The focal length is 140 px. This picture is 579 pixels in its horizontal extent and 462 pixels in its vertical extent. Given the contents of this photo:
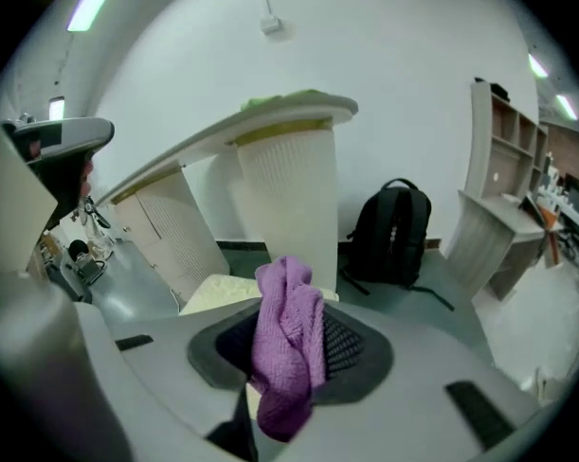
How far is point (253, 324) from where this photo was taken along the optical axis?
0.275 feet

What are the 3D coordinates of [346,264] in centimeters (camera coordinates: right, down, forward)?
(32.5, 19.3, 77.3)

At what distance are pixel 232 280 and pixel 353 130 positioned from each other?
73.6cm

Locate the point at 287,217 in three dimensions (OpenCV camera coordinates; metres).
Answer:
(-0.005, -0.038, 0.387)

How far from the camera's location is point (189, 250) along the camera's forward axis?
2.033 feet

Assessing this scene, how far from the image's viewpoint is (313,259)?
0.483m

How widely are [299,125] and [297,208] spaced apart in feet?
0.640

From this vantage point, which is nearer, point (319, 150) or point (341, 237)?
point (319, 150)

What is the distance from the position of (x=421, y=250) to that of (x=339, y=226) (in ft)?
1.459

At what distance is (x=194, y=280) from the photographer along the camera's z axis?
664 mm

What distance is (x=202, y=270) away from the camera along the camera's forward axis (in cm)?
68.9

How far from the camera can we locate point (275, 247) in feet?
1.600

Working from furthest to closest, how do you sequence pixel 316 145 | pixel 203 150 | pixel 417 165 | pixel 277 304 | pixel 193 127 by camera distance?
1. pixel 193 127
2. pixel 417 165
3. pixel 203 150
4. pixel 316 145
5. pixel 277 304

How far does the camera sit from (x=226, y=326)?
65 mm

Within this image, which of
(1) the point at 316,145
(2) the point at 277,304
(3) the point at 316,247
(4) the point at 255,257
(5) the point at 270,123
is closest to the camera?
(2) the point at 277,304

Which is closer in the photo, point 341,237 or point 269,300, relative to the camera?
point 269,300

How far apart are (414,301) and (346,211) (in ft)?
1.936

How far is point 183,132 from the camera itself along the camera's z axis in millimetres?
672

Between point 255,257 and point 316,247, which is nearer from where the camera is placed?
point 316,247

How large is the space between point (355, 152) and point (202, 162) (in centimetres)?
87.7

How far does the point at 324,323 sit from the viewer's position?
3.30 inches

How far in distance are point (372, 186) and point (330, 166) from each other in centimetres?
45.1

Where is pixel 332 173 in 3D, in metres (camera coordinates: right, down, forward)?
(0.110, -0.149, 0.346)
